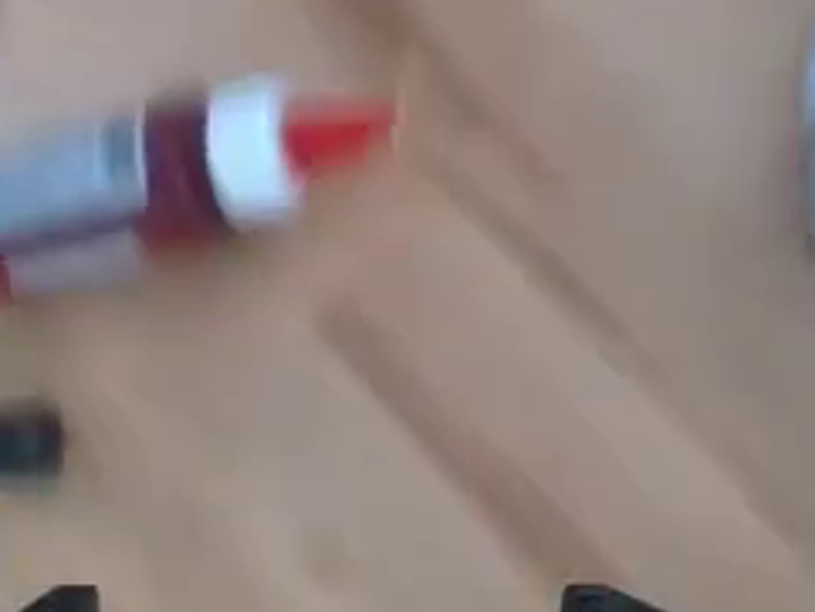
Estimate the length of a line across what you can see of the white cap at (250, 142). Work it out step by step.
Physical size: about 3.1 cm
Endpoints: (242, 82), (261, 223)
Size in pixels = sqrt((261 - 242)^2 + (223 - 82)^2) = 142 px
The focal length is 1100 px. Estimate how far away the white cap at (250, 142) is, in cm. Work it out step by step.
Distance from the camera = focal length * physical size / size in pixels = 1100 * 3.1 / 142 = 24.0 cm
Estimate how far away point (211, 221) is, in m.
0.25
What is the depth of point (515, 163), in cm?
24.3
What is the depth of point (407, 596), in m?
0.24
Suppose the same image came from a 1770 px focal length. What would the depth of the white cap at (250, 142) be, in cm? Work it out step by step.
Distance from the camera = focal length * physical size / size in pixels = 1770 * 3.1 / 142 = 38.6 cm
